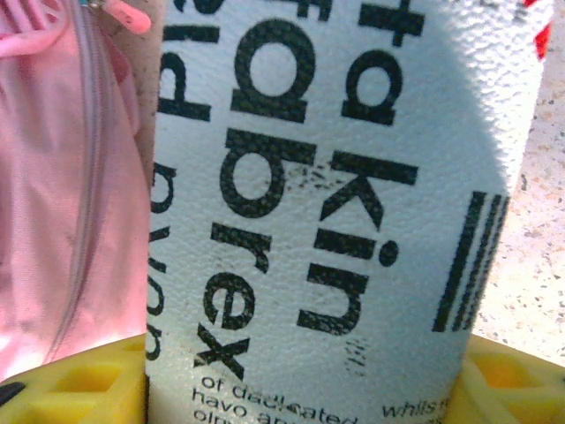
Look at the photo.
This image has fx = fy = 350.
please estimate depth for the white packet @ 335,177
It's roughly 0.052 m from the lens.

Camera-to-spot at 94,22 range?
0.177 m or so.

Could you figure out which of the spot at 18,94 and the spot at 326,329 is farther away?
The spot at 18,94 is the farther one.

Where along the depth axis is the spot at 493,386, counting from the camera?
It's about 0.065 m away.

Estimate the camera's range to the spot at 514,248.
Somewhere near 0.168 m.

From the camera, how far is the spot at 143,46?
About 0.219 m.

distance from the white packet @ 335,177 to the spot at 326,329?
That's roughly 0.025 m.

